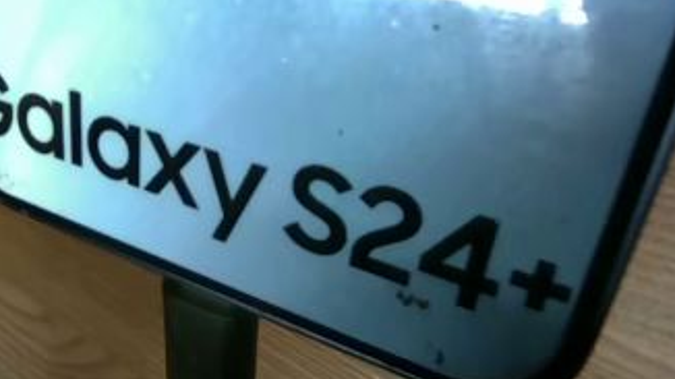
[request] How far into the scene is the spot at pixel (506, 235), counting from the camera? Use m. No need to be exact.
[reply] 0.06
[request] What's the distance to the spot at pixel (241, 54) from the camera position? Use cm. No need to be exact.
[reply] 6
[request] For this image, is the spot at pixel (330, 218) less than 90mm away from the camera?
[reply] Yes
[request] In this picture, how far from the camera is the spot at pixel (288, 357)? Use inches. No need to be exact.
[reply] 16
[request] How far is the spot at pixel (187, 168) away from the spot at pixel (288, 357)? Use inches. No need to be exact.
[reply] 15
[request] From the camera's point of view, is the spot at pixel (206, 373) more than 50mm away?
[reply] Yes
